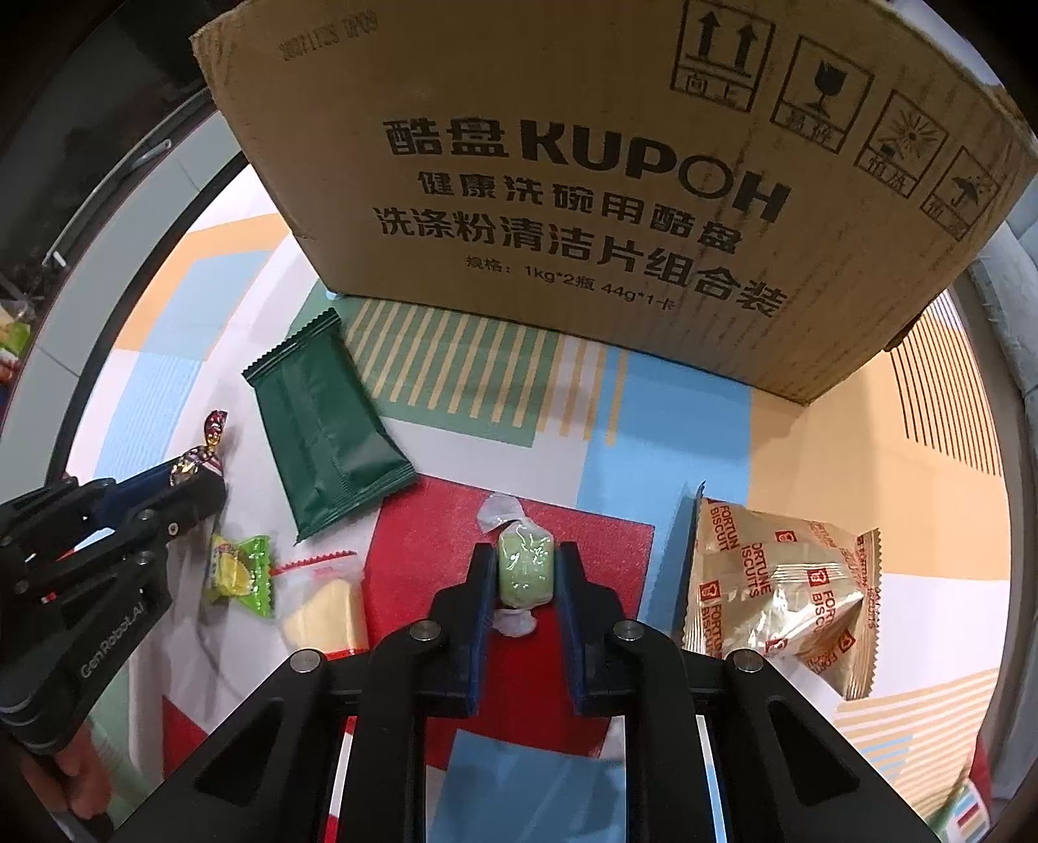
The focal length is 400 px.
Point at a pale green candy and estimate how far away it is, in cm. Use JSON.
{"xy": [524, 545], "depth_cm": 11.9}
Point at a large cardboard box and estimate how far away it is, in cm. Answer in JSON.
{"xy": [747, 189], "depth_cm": 6.8}
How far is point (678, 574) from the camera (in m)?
0.13
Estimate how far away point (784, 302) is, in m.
0.10
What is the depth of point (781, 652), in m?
0.09
